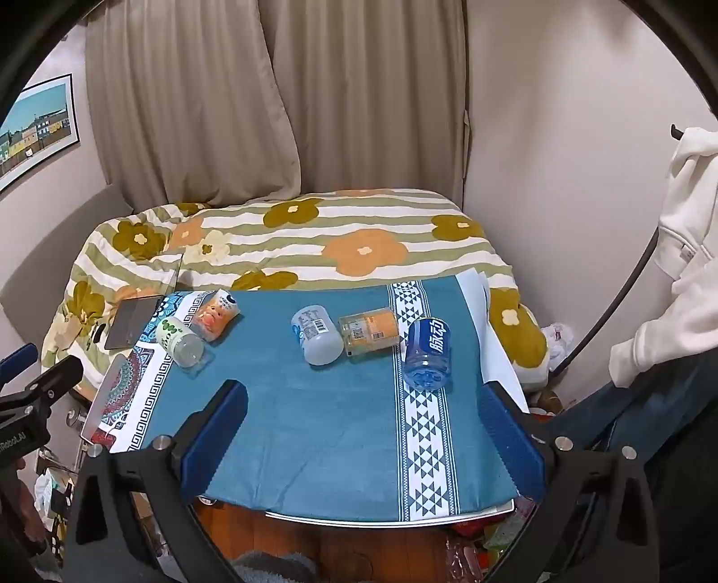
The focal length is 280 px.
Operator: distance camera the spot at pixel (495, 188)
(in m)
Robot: 1.045
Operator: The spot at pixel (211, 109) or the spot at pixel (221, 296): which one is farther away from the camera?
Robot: spot at pixel (211, 109)
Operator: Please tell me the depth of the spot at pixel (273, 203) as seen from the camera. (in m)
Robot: 1.267
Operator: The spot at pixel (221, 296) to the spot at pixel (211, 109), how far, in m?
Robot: 1.261
